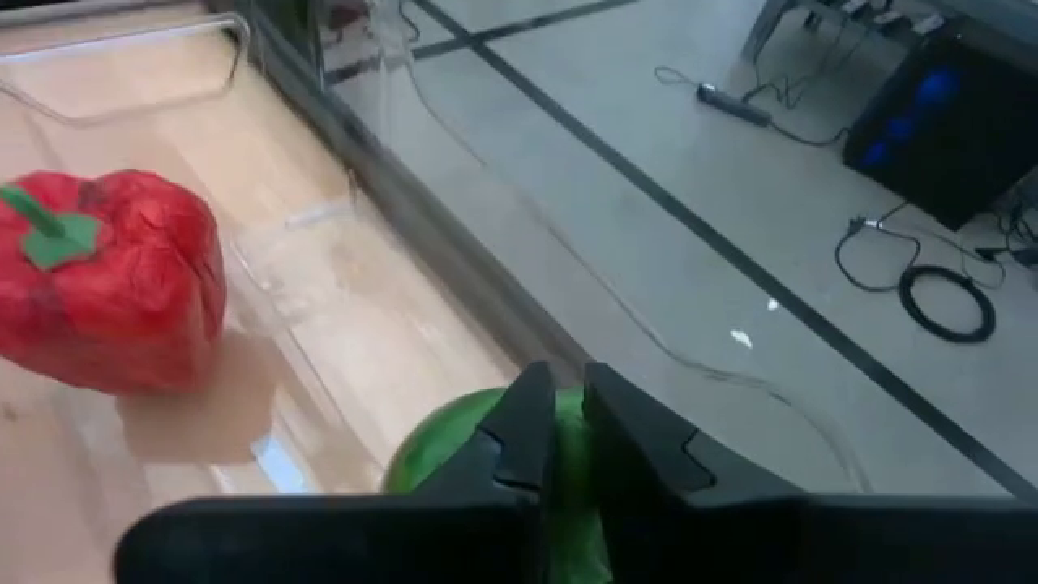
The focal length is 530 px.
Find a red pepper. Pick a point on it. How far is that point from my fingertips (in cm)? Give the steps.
Where the fingertips would meet: at (575, 384), depth ≈ 10.9 cm
Red pepper: at (114, 286), depth ≈ 14.8 cm
Ahead = object depth - fingertip depth = 14.8 - 10.9 = 3.9 cm
Right of the fingertips ≈ -12.7 cm
Down from the fingertips ≈ -2.1 cm
Total distance = sqrt(ahead^2 + right^2 + down^2) = sqrt(3.9^2 + (-12.7)^2 + (-2.1)^2) = 13.5 cm
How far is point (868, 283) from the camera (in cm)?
160.2
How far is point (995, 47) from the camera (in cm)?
154.2
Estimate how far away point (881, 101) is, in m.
1.821
